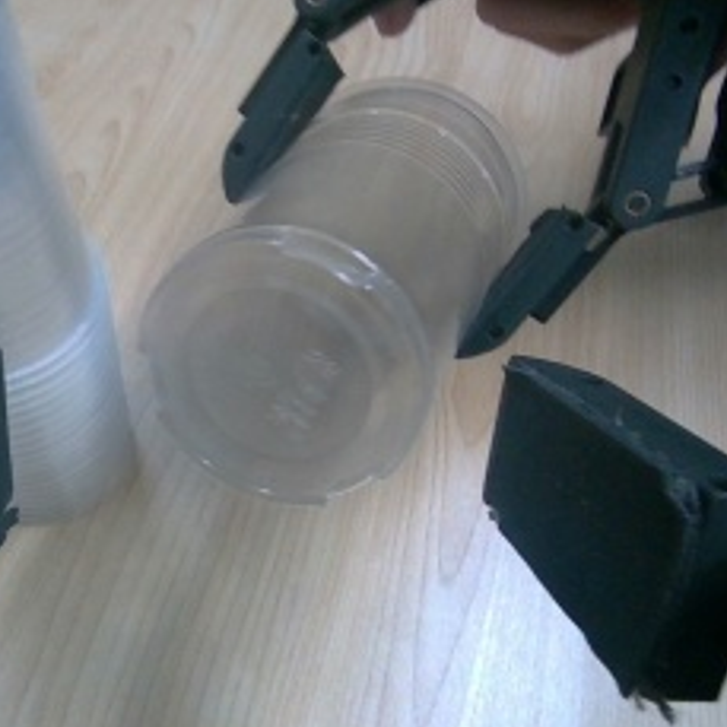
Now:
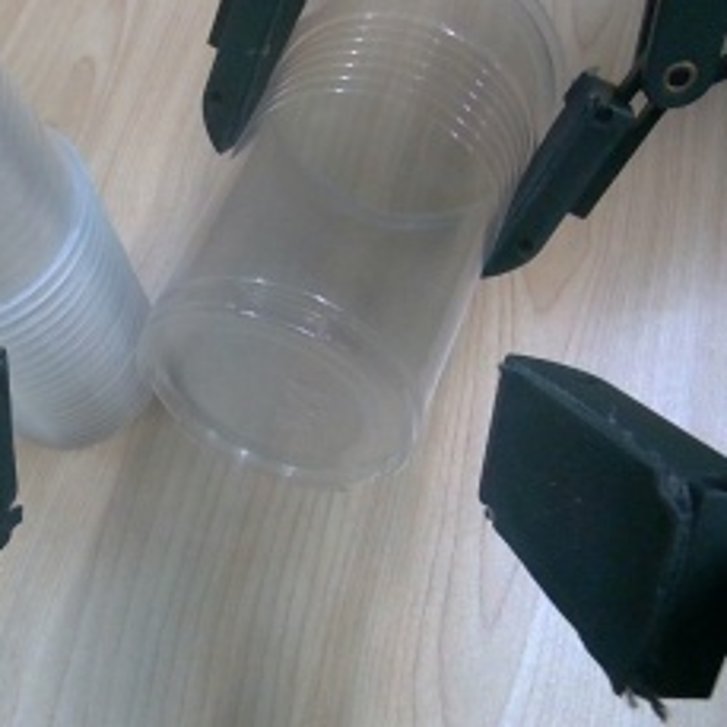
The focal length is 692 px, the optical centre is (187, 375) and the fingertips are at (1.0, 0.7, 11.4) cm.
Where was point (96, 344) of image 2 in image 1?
[76, 430]
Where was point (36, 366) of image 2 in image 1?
[22, 436]
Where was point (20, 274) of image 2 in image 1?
[27, 350]
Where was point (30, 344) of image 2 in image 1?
[20, 415]
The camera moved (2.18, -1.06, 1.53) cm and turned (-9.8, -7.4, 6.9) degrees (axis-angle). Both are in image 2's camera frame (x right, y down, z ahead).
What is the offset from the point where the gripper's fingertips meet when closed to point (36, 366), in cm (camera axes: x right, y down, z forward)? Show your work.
Same point in image 1: (22, 436)
Lens distortion: small
Corrected for the turn = (22, 436) rotated by (9.8, 7.4, -6.9) degrees = (116, 331)
Parallax in x = 116 - 36 = 80 px
Pixels from centre = 116 - 187 = -71 px
Depth = (focal length × move right - pixels from centre × move ahead) / parallax = (692 × 2.18 - (-71) × 1.53) / 80 = (1508.56 - (-108.63)) / 80 = 1617.19 / 80 = 20.2 cm
Right of the camera = (x - centre x) × depth / focal length = (36 - 187) × 20.2 / 692 = -4.4 cm
Down from the camera = (y - centre y) × depth / focal length = (366 - 375) × 20.2 / 692 = -0.3 cm
Offset = (right, down, depth) - fingertips = (-4.4, -0.3, 20.2) - (1.0, 0.7, 11.4) = (-5.4, -1.0, 8.8) cm
Would the fingertips close on that exact spot? no
